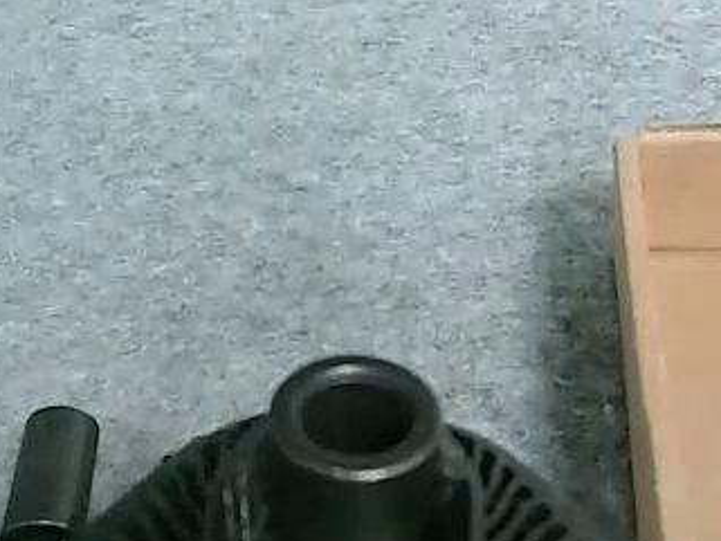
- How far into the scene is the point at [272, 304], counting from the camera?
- about 29.1 centimetres
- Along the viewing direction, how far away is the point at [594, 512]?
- about 23.1 centimetres
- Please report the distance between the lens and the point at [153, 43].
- about 40.9 centimetres
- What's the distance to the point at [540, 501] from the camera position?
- about 10.8 centimetres
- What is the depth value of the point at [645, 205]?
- about 27.9 centimetres
